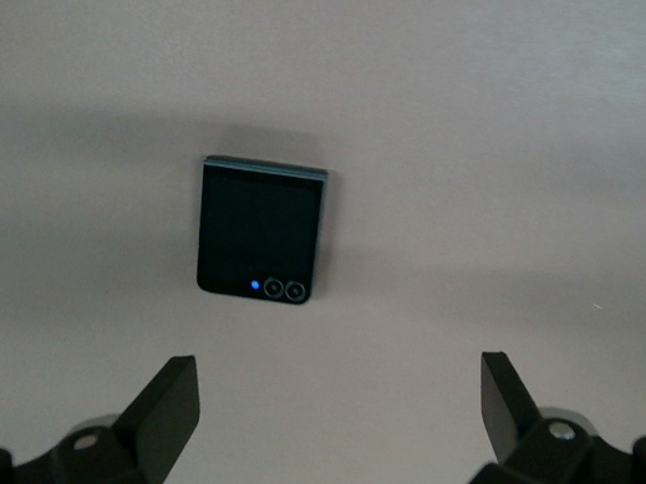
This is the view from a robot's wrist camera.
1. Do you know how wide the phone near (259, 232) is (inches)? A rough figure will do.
~3 inches
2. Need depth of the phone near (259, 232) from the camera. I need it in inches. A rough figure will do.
~11 inches
